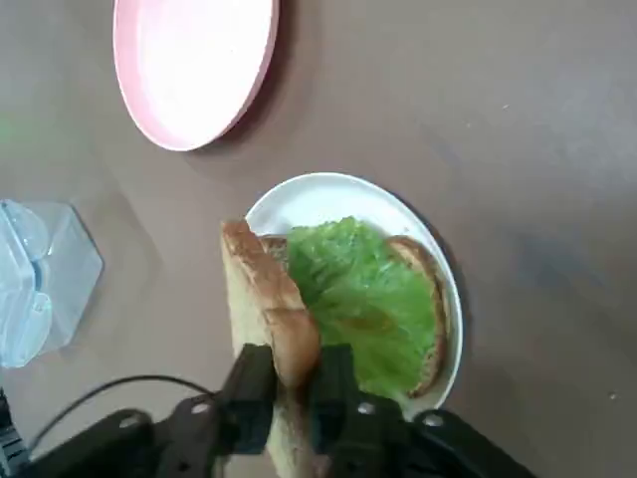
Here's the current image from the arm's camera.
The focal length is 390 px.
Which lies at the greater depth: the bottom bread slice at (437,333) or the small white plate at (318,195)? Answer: The small white plate.
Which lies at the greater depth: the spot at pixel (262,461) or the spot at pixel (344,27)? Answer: The spot at pixel (262,461).
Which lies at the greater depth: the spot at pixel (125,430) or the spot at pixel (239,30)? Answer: The spot at pixel (239,30).
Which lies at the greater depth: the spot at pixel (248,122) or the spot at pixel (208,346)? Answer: The spot at pixel (208,346).
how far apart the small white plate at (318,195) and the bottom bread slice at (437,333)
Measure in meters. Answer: 0.118 m.
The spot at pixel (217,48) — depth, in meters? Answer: 0.315 m.
